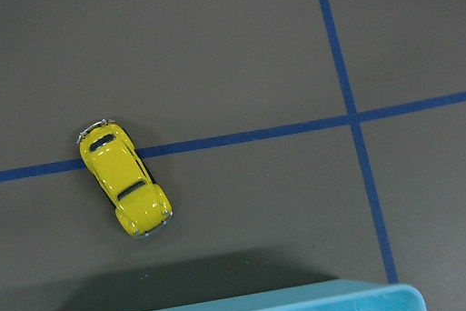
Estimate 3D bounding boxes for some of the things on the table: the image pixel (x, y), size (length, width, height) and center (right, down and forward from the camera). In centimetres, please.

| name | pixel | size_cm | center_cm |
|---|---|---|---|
| yellow toy car | [142, 206] | [11.4, 4.6, 3.3] | [-10.1, 1.9, 38.0] |

